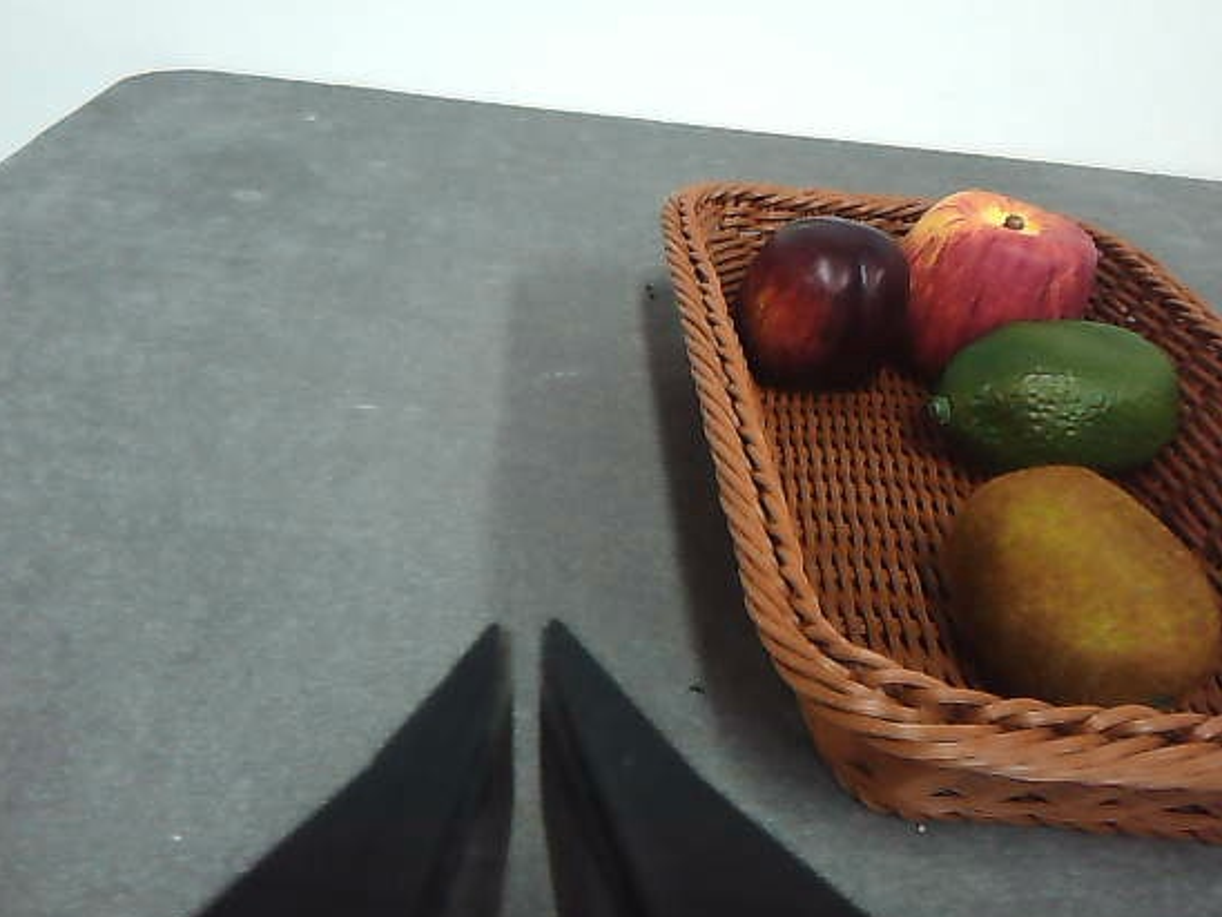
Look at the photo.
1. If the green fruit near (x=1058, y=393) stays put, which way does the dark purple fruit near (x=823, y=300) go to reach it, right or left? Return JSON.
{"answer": "right"}
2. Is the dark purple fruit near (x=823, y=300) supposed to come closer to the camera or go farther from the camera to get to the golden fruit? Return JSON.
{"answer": "closer"}
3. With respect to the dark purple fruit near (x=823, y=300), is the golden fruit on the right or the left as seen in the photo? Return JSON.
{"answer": "right"}
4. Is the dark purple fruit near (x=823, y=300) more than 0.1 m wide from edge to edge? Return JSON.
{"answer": false}
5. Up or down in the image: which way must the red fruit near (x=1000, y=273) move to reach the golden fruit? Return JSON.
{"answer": "down"}
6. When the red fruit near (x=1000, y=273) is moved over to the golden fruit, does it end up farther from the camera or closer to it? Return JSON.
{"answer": "closer"}
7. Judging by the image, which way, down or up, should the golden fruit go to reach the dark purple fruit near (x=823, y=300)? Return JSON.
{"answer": "up"}
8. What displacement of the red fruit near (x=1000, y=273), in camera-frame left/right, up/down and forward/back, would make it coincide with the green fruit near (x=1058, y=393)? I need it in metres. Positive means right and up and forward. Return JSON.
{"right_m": 0.001, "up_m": -0.043, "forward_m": -0.037}
